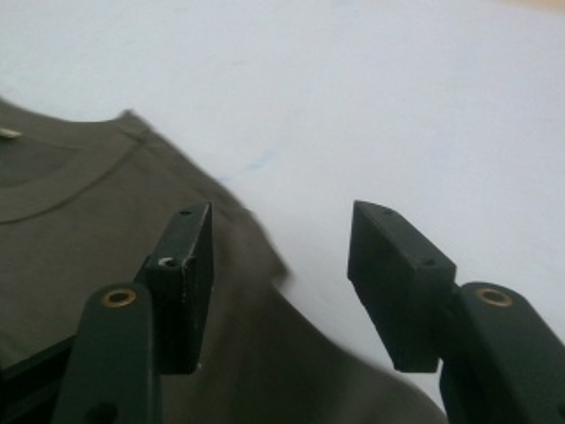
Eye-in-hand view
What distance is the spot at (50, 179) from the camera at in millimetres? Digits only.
170

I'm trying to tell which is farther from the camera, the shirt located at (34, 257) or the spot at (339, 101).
spot at (339, 101)

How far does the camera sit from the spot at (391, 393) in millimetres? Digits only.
112

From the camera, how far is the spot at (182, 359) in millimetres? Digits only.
74

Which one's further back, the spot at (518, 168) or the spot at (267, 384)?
spot at (518, 168)

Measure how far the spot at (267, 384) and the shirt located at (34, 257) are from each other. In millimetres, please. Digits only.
110

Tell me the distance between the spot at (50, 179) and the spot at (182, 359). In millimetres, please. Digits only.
139

